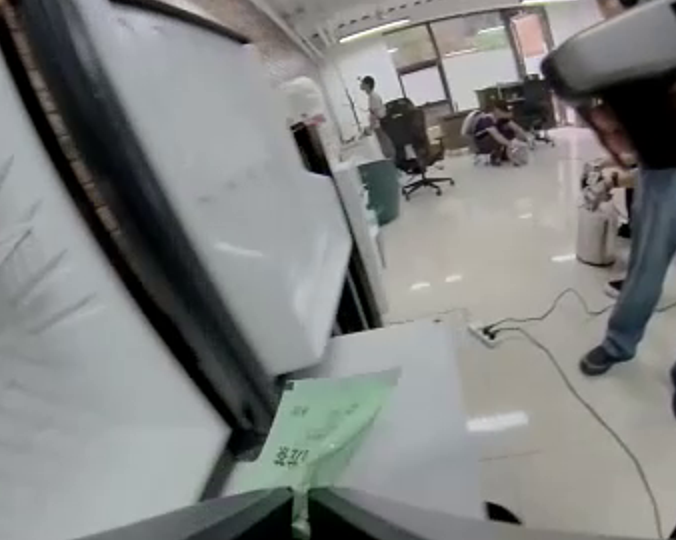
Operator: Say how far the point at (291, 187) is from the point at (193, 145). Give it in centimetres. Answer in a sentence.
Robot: As the crow flies, the point at (291, 187) to the point at (193, 145) is 24.2 cm.
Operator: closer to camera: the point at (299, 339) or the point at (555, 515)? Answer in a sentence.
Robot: Comparing how far the point at (299, 339) and the point at (555, 515) are from the camera, the nearer is the point at (299, 339).
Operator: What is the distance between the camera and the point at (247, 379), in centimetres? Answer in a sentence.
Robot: In this image, the depth of the point at (247, 379) is roughly 24.5 cm.
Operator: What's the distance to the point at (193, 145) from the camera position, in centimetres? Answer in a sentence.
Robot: By my estimate, the point at (193, 145) is 25.5 cm from the camera.
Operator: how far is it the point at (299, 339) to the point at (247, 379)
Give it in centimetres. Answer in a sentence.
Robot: The actual distance between the point at (299, 339) and the point at (247, 379) is close to 6.2 cm.
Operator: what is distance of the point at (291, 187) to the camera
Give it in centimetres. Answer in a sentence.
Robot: Relative to the camera, the point at (291, 187) sits at a depth of 49.1 cm.
